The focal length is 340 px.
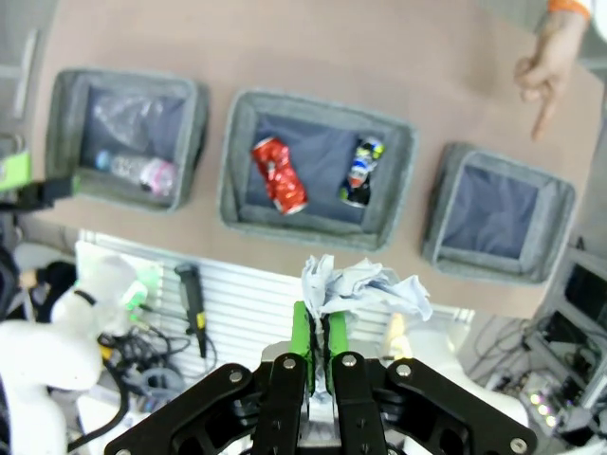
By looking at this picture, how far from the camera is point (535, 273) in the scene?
0.611 meters

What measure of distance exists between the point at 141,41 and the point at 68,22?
199 mm

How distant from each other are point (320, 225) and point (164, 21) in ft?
1.541

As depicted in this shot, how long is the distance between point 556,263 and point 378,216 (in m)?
0.385

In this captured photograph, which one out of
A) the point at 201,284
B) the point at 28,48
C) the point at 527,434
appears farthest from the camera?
the point at 28,48

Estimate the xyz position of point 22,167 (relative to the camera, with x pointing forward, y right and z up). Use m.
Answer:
(0.202, -0.216, 0.051)

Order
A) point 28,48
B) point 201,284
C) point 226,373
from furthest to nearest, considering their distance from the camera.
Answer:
point 28,48 > point 201,284 > point 226,373

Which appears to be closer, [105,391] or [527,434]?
[527,434]

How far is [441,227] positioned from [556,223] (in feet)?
0.957

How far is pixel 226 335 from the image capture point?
0.858 meters

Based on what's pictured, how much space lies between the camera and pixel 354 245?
0.562m

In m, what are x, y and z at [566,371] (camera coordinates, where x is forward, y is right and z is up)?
(1.271, 1.316, -0.684)

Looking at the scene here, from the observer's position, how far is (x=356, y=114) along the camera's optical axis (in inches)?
21.33

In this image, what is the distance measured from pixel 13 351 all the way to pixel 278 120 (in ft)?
2.041

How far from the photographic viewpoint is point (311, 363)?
121 millimetres

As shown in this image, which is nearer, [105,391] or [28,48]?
[105,391]

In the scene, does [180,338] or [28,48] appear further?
[28,48]

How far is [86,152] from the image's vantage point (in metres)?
0.568

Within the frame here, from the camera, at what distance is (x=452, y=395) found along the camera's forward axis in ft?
0.290

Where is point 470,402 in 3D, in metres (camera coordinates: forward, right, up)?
(0.086, 0.049, -0.050)

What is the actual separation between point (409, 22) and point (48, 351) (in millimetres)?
838

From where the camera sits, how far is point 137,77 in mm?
481

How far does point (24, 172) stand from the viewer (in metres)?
0.202
